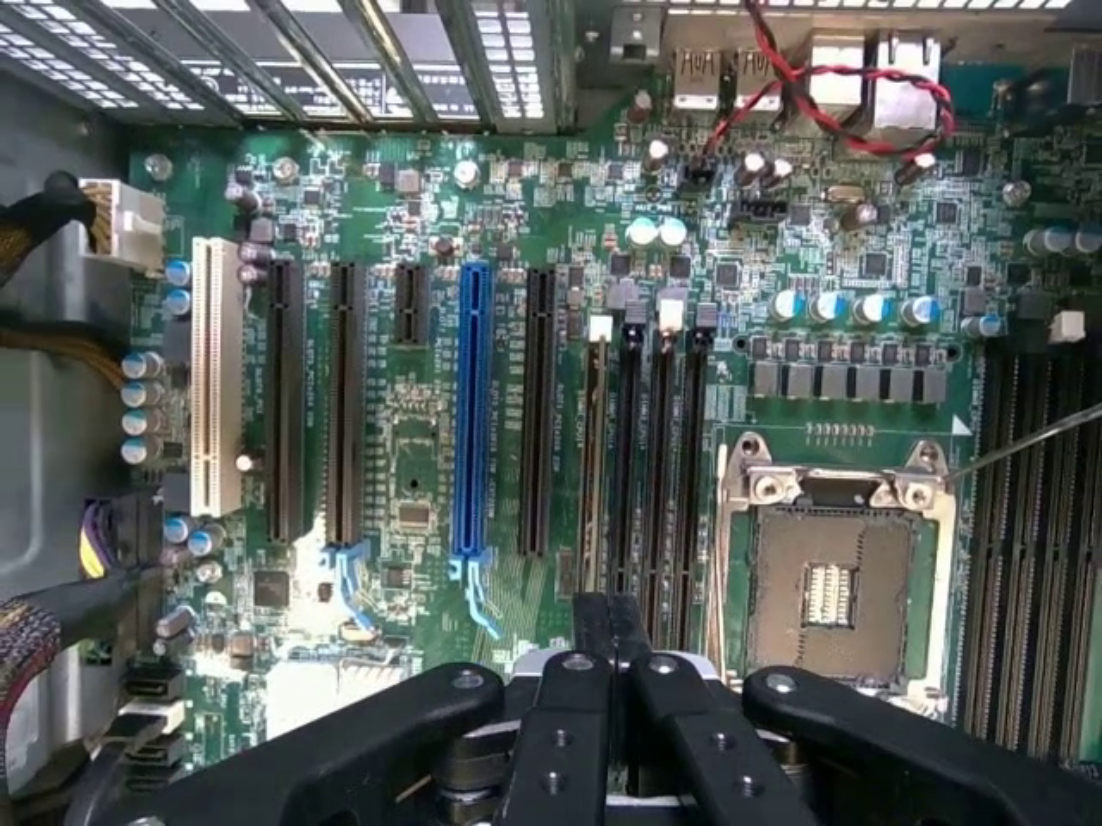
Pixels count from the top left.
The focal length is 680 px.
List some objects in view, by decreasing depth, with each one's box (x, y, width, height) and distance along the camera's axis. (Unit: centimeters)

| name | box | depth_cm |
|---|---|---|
| green motherboard | [131, 67, 971, 700] | 21.0 |
| white power connector | [79, 179, 86, 96] | 19.7 |

